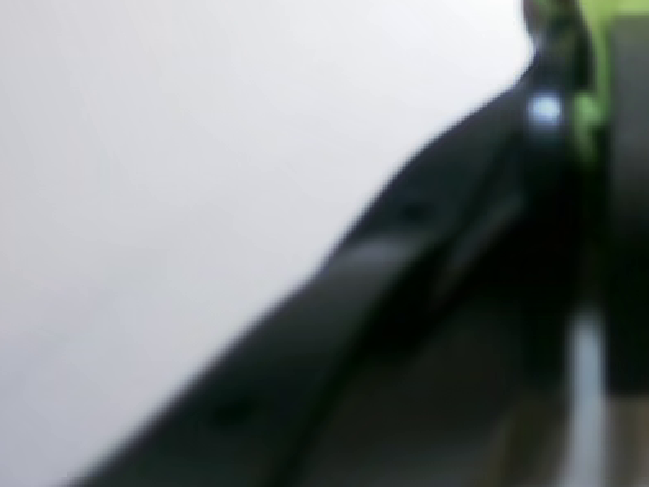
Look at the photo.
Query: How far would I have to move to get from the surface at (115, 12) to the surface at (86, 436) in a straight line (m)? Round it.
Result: 0.06 m
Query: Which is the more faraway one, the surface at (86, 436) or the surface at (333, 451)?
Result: the surface at (86, 436)
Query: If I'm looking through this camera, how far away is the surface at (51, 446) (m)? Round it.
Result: 0.15 m
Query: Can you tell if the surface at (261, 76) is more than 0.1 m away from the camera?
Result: yes
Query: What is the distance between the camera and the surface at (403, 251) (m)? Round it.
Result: 0.08 m
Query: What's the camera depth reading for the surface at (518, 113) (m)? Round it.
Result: 0.10 m
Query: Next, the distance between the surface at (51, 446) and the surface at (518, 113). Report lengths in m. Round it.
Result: 0.09 m
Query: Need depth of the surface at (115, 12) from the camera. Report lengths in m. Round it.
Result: 0.15 m
